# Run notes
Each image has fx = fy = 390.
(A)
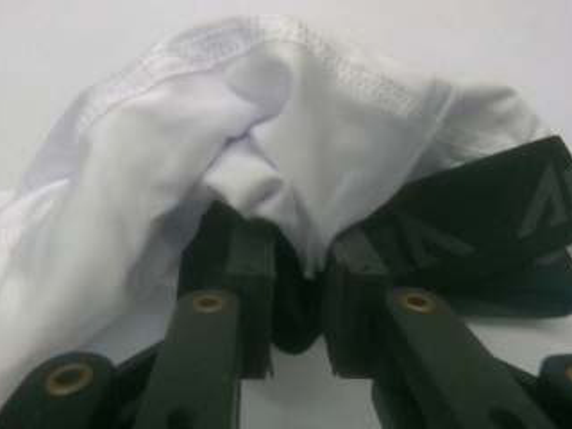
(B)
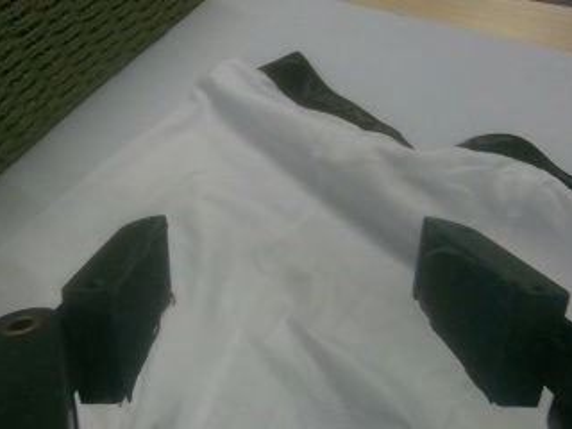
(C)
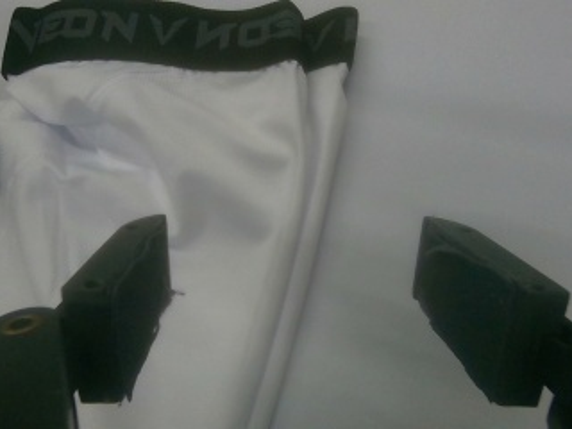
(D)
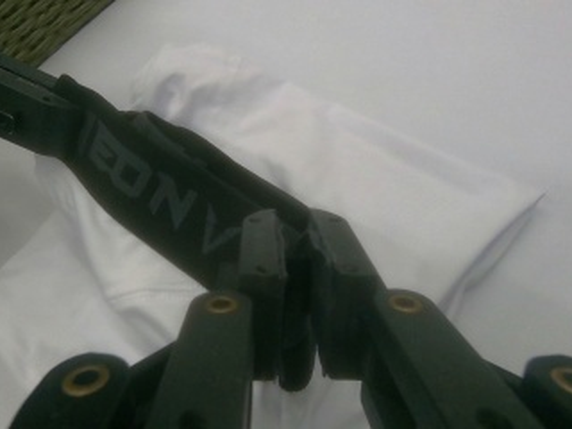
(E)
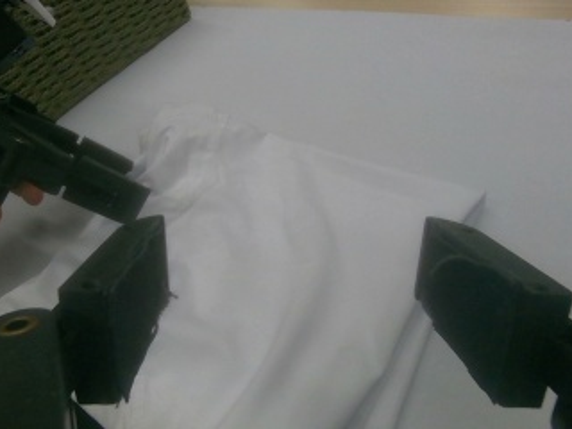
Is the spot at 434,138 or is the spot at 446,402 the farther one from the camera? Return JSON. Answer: {"result": "spot at 434,138"}
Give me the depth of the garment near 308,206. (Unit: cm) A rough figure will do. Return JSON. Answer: {"result_cm": 25}
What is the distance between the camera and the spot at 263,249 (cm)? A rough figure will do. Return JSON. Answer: {"result_cm": 23}
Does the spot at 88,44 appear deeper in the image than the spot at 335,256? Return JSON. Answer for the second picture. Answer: {"result": true}
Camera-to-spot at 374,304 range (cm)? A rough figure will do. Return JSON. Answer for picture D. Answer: {"result_cm": 7}
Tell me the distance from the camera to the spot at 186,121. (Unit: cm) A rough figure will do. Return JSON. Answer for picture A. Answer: {"result_cm": 9}
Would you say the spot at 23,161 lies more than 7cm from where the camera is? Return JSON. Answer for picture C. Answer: {"result": true}
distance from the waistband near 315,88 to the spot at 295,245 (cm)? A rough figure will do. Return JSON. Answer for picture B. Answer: {"result_cm": 13}
